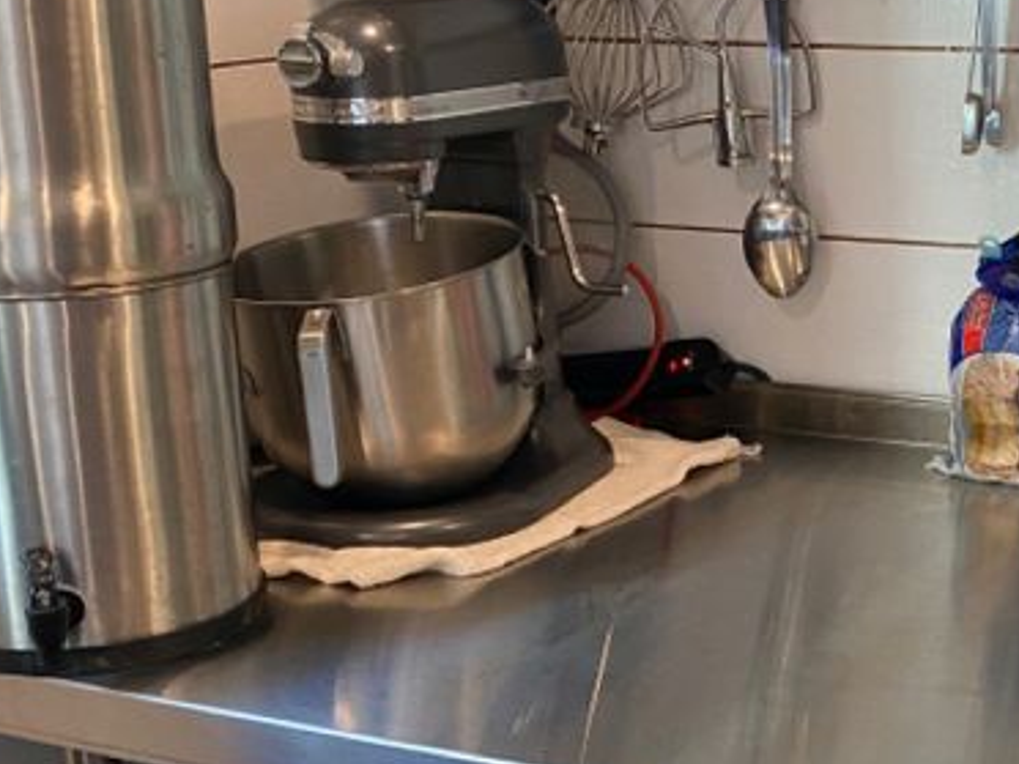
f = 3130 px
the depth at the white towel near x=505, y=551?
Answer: 2462 mm
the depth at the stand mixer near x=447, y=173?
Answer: 2667 mm
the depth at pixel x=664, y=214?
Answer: 2856 mm
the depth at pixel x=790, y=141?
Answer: 2763 mm
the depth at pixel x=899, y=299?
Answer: 2774 mm
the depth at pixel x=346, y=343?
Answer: 2413 mm
